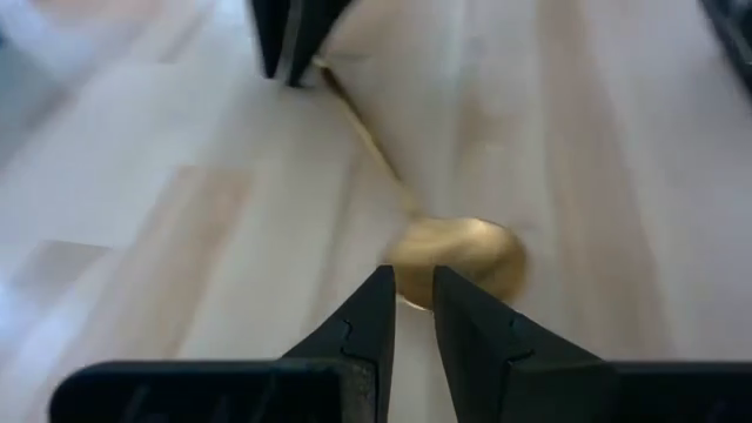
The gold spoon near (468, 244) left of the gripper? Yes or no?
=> no
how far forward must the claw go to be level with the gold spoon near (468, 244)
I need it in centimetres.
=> 2.2 cm
